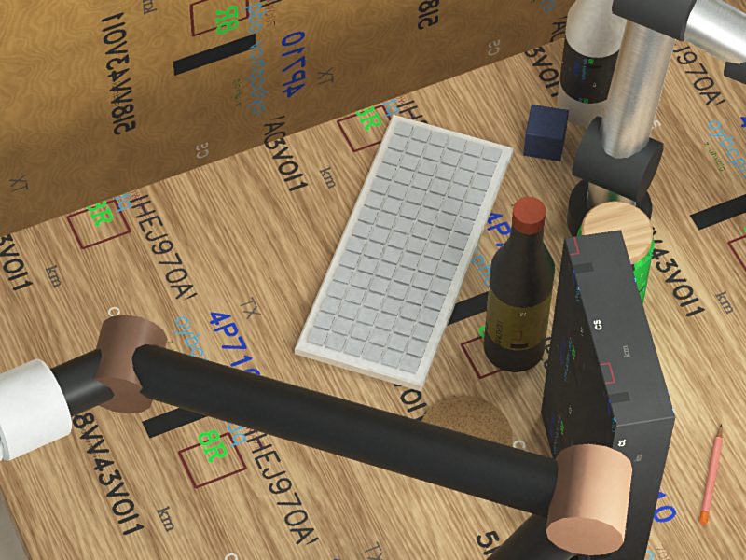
How far into the scene is the box located at (608, 376), counting from the camera?
[A] 4.6 ft
[B] 7.2 ft
=> [B] 7.2 ft
depth from camera for the spot at (520, 315)
[A] 5.0 ft
[B] 8.0 ft
=> [B] 8.0 ft
How far does the bottle located at (519, 292) sit from the keyboard located at (405, 253)?
[A] 0.7 ft
[B] 1.0 ft
=> [A] 0.7 ft
Depth reading at the pen located at (711, 478)?
[A] 12.1 ft
[B] 18.1 ft
[C] 8.1 ft
=> [C] 8.1 ft
For this image, determine the depth of the keyboard located at (405, 253).
[A] 17.1 ft
[B] 8.5 ft
=> [B] 8.5 ft
what is distance between the pen located at (711, 478) and the spot at (17, 60)
[A] 4.5 ft
[B] 1.1 ft
[C] 2.9 ft
[D] 1.8 ft
=> [C] 2.9 ft
